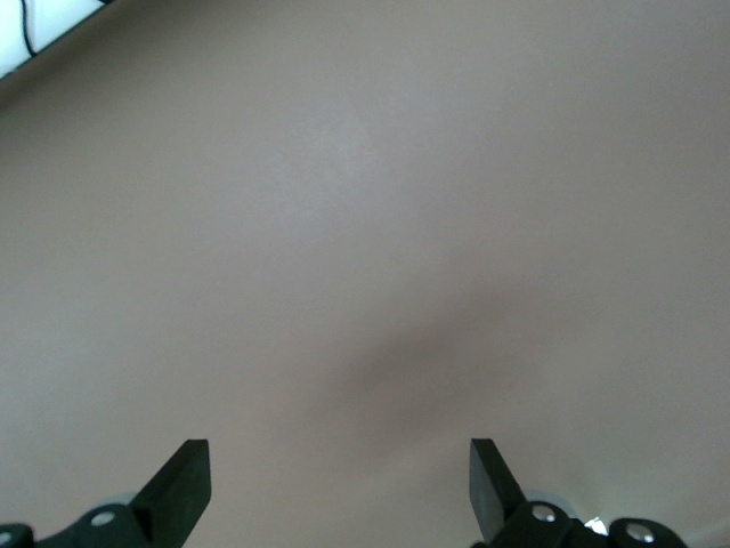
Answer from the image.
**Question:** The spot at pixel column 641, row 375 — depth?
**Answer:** 57.3cm.

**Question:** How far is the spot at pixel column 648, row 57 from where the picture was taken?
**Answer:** 51.9cm.

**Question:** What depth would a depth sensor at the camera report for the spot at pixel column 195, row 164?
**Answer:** 54.6cm.

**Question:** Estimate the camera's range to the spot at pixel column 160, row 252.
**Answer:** 56.3cm.

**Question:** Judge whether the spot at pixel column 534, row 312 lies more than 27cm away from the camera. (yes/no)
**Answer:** Yes.

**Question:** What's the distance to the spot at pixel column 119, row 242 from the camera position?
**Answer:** 56.2cm.

